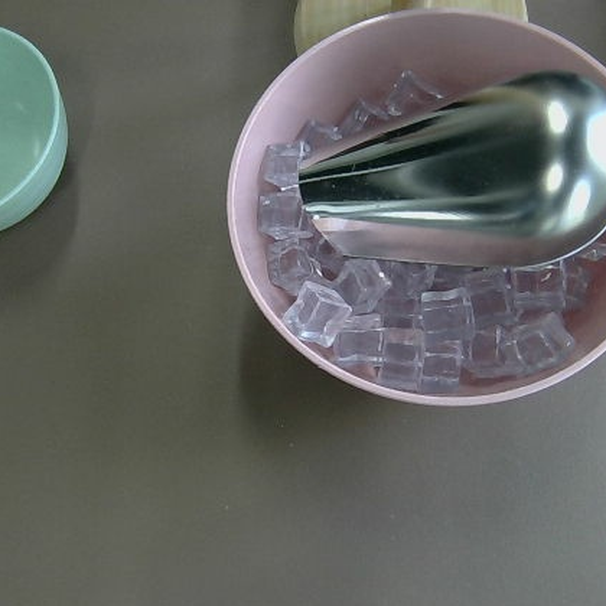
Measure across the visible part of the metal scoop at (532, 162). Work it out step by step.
Physical span: about 8.1 cm
Edges: (504, 83), (566, 254)
Span in the image = sqrt((566 - 504)^2 + (254 - 83)^2) = 182 px
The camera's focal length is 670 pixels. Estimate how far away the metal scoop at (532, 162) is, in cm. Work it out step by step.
Distance = focal length * physical span / span in the image = 670 * 8.1 / 182 = 29.8 cm
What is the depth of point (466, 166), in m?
0.295
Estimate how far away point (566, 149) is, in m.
0.280
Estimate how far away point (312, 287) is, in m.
0.327
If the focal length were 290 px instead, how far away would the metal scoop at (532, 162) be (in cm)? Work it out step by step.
Distance = focal length * physical span / span in the image = 290 * 8.1 / 182 = 12.9 cm
